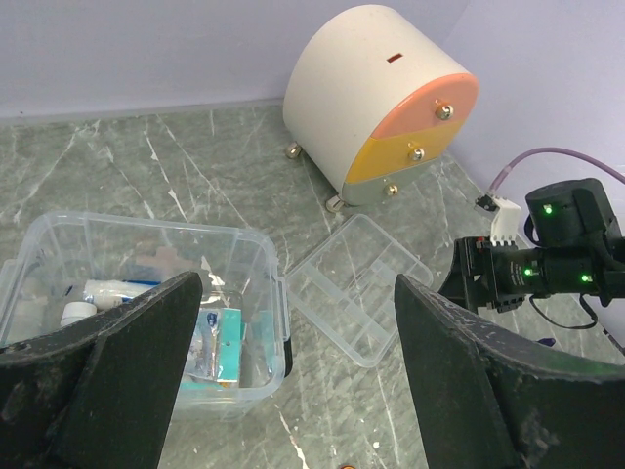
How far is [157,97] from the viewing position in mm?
616

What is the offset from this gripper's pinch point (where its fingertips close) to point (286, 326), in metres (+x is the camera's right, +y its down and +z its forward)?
(-0.024, 0.064, 0.204)

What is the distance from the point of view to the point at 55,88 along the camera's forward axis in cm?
52.6

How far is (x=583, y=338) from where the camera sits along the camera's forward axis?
2.145 ft

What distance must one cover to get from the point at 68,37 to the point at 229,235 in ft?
1.157

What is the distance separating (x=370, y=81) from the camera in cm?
46.3

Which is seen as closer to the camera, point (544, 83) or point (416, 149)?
point (416, 149)

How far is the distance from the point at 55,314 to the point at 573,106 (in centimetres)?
85.3

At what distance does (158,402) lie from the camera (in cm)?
11.2

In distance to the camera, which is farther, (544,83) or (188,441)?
(544,83)

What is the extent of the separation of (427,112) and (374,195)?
0.526 ft

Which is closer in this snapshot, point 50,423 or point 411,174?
point 50,423

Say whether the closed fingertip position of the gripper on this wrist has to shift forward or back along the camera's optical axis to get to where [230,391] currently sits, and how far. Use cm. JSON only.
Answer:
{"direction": "forward", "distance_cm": 15.2}

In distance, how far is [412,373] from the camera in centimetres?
12.5

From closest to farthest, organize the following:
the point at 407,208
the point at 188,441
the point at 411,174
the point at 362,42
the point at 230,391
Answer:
the point at 230,391, the point at 188,441, the point at 362,42, the point at 411,174, the point at 407,208

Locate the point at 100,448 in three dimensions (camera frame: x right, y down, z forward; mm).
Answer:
(-46, 46, 82)

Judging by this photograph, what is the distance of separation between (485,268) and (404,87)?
0.239m

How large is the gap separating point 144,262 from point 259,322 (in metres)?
0.141

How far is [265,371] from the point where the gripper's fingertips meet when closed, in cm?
22.2

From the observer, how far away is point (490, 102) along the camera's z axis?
0.800 m

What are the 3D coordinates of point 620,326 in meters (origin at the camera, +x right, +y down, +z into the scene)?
(0.572, 0.166, 0.699)

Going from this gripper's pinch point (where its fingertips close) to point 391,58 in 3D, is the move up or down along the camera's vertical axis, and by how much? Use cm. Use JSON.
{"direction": "up", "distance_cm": 23.8}

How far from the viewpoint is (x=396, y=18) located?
526 millimetres

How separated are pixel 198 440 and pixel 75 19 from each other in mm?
516

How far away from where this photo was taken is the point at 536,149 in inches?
29.43

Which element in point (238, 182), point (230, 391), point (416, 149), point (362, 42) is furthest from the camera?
point (238, 182)

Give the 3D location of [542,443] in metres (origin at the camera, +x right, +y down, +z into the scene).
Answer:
(0.036, 0.033, 0.060)
